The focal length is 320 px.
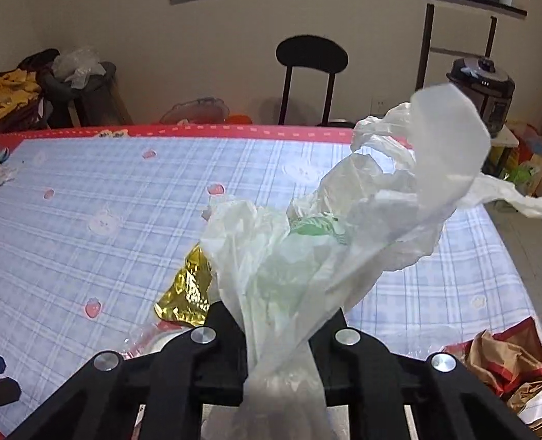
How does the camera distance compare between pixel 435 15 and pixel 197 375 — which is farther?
pixel 435 15

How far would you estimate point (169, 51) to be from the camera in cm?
116.8

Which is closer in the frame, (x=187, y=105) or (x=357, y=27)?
(x=357, y=27)

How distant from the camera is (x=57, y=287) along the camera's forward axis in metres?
0.37

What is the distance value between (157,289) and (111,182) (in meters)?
0.26

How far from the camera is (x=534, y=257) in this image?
1100 mm

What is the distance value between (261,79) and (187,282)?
3.746 feet

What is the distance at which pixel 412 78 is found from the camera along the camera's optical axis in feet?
4.06

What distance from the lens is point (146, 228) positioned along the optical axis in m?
0.44

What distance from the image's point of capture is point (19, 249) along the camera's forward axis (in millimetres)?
423

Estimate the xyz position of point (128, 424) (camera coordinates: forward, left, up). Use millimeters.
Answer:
(59, 34, -50)

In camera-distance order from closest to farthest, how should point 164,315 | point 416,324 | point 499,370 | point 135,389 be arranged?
point 135,389
point 499,370
point 416,324
point 164,315

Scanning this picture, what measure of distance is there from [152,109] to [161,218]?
3.737 ft

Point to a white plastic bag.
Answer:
[340, 242]

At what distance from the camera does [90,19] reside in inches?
40.41

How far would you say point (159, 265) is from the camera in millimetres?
395

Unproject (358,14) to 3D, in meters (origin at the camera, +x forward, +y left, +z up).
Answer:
(1.039, -0.352, 0.813)

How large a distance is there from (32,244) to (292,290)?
0.54 m
